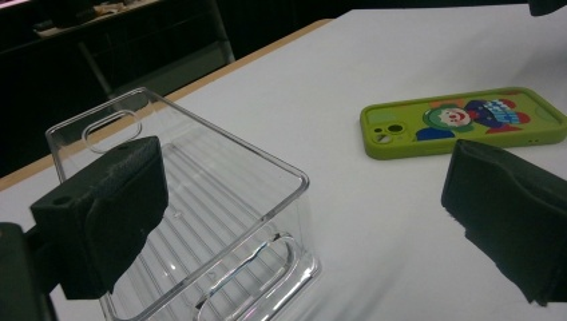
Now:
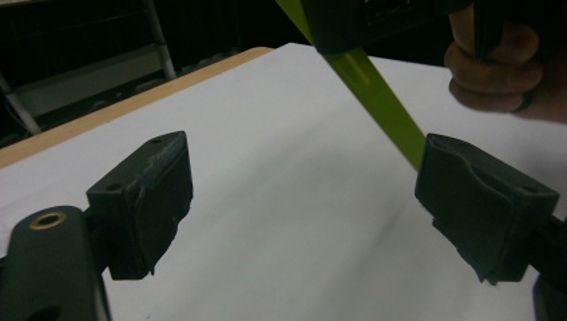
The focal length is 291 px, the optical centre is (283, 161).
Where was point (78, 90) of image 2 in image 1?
[158, 88]
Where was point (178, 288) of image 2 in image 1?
[297, 161]
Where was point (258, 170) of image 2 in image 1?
[342, 95]
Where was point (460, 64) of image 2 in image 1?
out of view
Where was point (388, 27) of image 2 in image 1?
moved
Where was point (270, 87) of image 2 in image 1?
[340, 43]
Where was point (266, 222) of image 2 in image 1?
[356, 123]
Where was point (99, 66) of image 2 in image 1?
[174, 65]
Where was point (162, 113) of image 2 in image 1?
[253, 71]
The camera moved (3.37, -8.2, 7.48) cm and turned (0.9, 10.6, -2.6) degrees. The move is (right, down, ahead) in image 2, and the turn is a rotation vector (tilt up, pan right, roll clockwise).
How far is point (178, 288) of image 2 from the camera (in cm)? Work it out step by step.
Match in image 1: (297, 161)
Lens distortion: small
Corrected for the turn = (297, 161) rotated by (-0.9, -10.6, 2.6) degrees = (243, 165)
Shift in y = 165 - 288 = -123 px
Pixels from centre = 165 - 161 = 4 px
Depth = (focal length * move down - pixels from centre * move ahead) / shift = (291 * (-8.2) - 4 * 7.48) / (-123) = (-2386.2 - 29.92) / (-123) = -2416.12 / (-123) = 19.6 cm
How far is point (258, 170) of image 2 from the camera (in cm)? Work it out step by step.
Match in image 1: (342, 95)
Lens distortion: small
Corrected for the turn = (342, 95) rotated by (-0.9, -10.6, 2.6) degrees = (290, 103)
Shift in y = 103 - 170 = -67 px
Pixels from centre = 103 - 161 = -58 px
Depth = (focal length * move down - pixels from centre * move ahead) / shift = (291 * (-8.2) - (-58) * 7.48) / (-67) = (-2386.2 - (-433.84)) / (-67) = -1952.36 / (-67) = 29.1 cm
